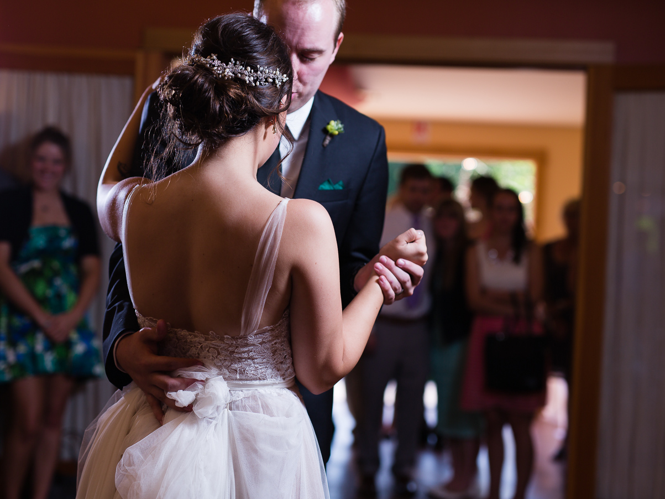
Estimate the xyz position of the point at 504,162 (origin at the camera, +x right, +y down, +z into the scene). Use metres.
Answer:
(2.62, -1.32, 10.03)

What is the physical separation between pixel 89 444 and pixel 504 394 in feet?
9.00

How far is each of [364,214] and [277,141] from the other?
37 cm

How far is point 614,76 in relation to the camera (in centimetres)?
329

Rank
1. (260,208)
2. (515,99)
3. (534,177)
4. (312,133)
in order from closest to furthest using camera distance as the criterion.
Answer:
(260,208) < (312,133) < (515,99) < (534,177)

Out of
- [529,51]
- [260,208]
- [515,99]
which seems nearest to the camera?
[260,208]

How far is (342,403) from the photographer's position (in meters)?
6.41

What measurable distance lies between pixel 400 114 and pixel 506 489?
6.19m

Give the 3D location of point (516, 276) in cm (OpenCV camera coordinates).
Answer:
(105, 15, 377)

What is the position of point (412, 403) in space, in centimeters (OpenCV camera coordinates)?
(49, 94, 404)

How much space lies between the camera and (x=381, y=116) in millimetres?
9382

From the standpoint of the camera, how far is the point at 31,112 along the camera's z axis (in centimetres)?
333

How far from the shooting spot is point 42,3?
3.19 m

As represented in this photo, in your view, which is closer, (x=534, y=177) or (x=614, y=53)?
(x=614, y=53)

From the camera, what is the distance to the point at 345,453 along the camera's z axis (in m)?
4.63

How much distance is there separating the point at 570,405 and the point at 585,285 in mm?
620

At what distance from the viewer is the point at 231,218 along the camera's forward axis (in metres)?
1.04

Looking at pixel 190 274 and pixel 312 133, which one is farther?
pixel 312 133

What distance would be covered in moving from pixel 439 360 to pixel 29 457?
2.32 meters

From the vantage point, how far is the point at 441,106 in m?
8.49

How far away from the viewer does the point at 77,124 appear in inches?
132

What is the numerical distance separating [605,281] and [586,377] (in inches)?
19.3

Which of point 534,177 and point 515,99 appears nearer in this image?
point 515,99
